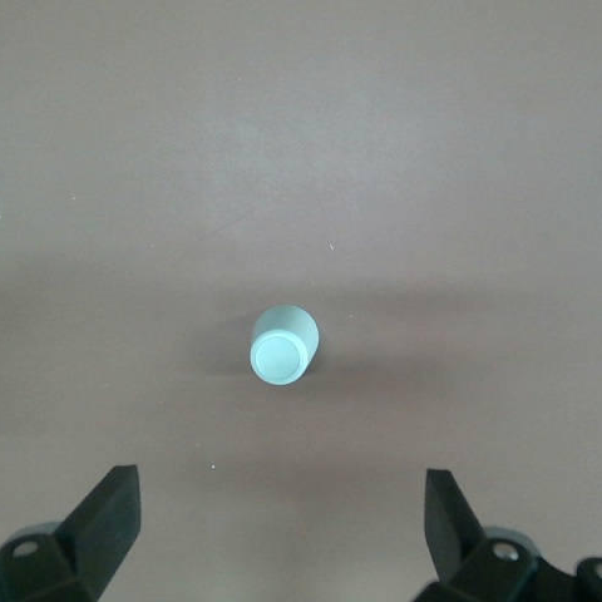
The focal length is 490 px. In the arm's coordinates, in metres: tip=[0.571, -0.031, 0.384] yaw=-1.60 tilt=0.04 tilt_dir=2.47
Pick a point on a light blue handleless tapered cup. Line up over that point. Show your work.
Light blue handleless tapered cup: pixel (286, 331)
Spot straight below the gripper: (314, 304)
Gap right in the image ≈ -0.025 m
Gap up in the image ≈ -0.013 m
Image right, in the arm's axes = (cos(yaw), sin(yaw)) = (cos(-1.60), sin(-1.60)) = (-0.029, -1.000)
Image up, in the arm's axes = (-sin(yaw), cos(yaw)) = (1.000, -0.029)
Move = gap right * image right + gap up * image up = -0.025 * (-0.029, -1.000) + (-0.013) * (1.000, -0.029) = (-0.012, 0.025) m
Target = tip + move = (0.571, -0.031) + (-0.012, 0.025) = (0.559, -0.006) m
Distance to move = sqrt((-0.012)^2 + 0.025^2) = 0.028 m
Already lined up (within 0.02 m)? 0.028 >= 0.02, so no
